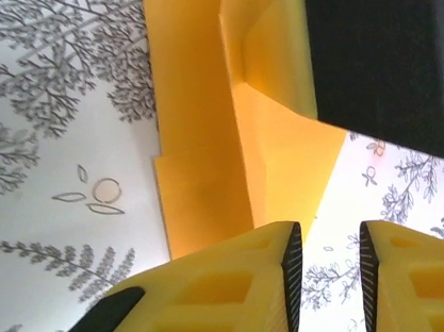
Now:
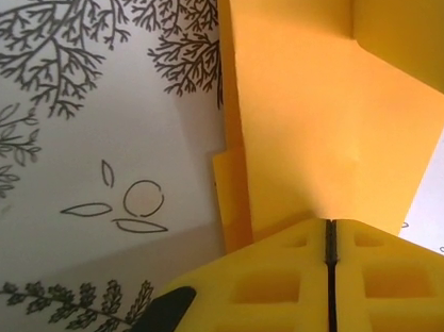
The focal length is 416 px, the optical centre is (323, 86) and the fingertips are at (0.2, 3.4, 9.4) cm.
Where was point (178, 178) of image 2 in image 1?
[130, 177]
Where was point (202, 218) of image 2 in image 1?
[149, 204]
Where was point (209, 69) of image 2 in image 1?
[150, 105]
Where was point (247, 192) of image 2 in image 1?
[180, 185]
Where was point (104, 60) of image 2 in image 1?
[79, 101]
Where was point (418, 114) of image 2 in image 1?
[318, 132]
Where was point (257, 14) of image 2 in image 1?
[175, 68]
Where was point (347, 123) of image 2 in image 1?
[256, 138]
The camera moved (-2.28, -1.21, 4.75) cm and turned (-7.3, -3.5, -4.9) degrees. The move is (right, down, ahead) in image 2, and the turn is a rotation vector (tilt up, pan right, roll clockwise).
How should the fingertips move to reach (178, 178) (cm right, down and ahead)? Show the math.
Match in image 1: (130, 177)
Lens distortion: small
Without the rotation = (130, 177) rotated by (7.3, 3.5, 4.9) degrees = (158, 106)
Disparity in y = 106 - 178 = -72 px
Pixels from centre = 106 - 86 = 20 px
Depth = (focal length * move down - pixels from centre * move ahead) / disparity = (416 * (-1.21) - 20 * 4.75) / (-72) = (-503.36 - 95) / (-72) = -598.36 / (-72) = 8.3 cm
Right of the camera = (x - centre x) * depth / focal length = (178 - 323) * 8.3 / 416 = -2.9 cm
Down from the camera = (y - centre y) * depth / focal length = (178 - 86) * 8.3 / 416 = 1.8 cm
Offset = (right, down, depth) - fingertips = (-2.9, 1.8, 8.3) - (0.2, 3.4, 9.4) = (-3.1, -1.6, -1.1) cm
Between the fingers? no
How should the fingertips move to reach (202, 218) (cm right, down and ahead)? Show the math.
Match in image 1: (149, 204)
Lens distortion: small
Without the rotation = (149, 204) rotated by (7.3, 3.5, 4.9) degrees = (175, 133)
Disparity in y = 133 - 218 = -85 px
Pixels from centre = 133 - 86 = 47 px
Depth = (focal length * move down - pixels from centre * move ahead) / disparity = (416 * (-1.21) - 47 * 4.75) / (-85) = (-503.36 - 223.25) / (-85) = -726.61 / (-85) = 8.5 cm
Right of the camera = (x - centre x) * depth / focal length = (202 - 323) * 8.5 / 416 = -2.5 cm
Down from the camera = (y - centre y) * depth / focal length = (218 - 86) * 8.5 / 416 = 2.7 cm
Offset = (right, down, depth) - fingertips = (-2.5, 2.7, 8.5) - (0.2, 3.4, 9.4) = (-2.7, -0.7, -0.9) cm
Between the fingers? maybe
